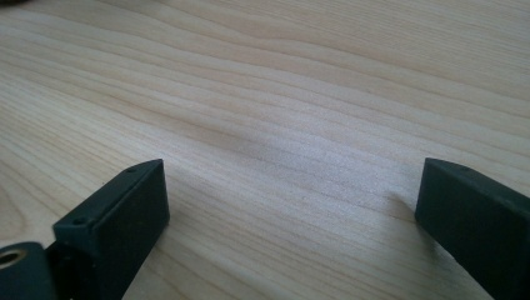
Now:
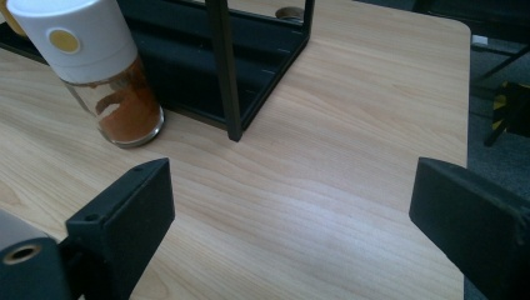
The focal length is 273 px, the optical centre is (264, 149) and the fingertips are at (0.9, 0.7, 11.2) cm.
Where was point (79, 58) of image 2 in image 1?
out of view
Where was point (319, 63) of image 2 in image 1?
out of view
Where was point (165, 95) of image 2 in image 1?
out of view
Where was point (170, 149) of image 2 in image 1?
[64, 7]
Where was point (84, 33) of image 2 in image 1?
out of view
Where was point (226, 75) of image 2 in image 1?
out of view
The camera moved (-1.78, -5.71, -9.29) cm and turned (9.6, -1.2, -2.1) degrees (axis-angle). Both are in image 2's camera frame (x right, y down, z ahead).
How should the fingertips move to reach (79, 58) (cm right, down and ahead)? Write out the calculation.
Match in image 1: out of view, so can't triangulate
Estimated depth ~ 17.5 cm
Right of the camera ~ -12.0 cm
Down from the camera ~ -6.0 cm
Offset = (right, down, depth) - fingertips = (-12.0, -6.0, 17.5) - (0.9, 0.7, 11.2) = (-12.9, -6.7, 6.3) cm
If I closed now, would that point be between the fingertips? no
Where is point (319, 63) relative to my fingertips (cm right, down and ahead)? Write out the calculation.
Match in image 1: out of view, so can't triangulate
Estimated depth ~ 34.0 cm
Right of the camera ~ 6.9 cm
Down from the camera ~ -10.9 cm
Offset = (right, down, depth) - fingertips = (6.9, -10.9, 34.0) - (0.9, 0.7, 11.2) = (6.0, -11.6, 22.8) cm
If I closed now, would that point be between the fingertips? no
